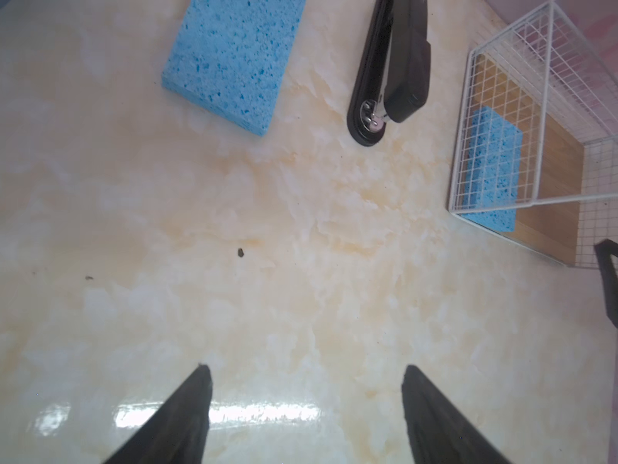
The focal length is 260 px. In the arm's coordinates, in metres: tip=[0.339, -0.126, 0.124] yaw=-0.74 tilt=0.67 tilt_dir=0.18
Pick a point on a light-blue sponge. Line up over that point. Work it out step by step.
Light-blue sponge: pixel (226, 65)
Going straight down, the gripper lands at: (236, 310)
Gap right in the image: about -0.011 m
Gap up in the image: about 0.168 m
Image right, in the arm's axes = (cos(yaw), sin(yaw)) = (cos(-0.74), sin(-0.74)) = (0.738, -0.674)
Image up, in the arm's axes = (-sin(yaw), cos(yaw)) = (0.674, 0.738)
Move = gap right * image right + gap up * image up = -0.011 * (0.738, -0.674) + 0.168 * (0.674, 0.738) = (0.105, 0.131) m
Goal = tip + move = (0.339, -0.126) + (0.105, 0.131) = (0.444, 0.005) m
Length of the move = sqrt(0.105^2 + 0.131^2) = 0.168 m
Lined up to begin with (within 0.02 m)? 0.168 >= 0.02, so no
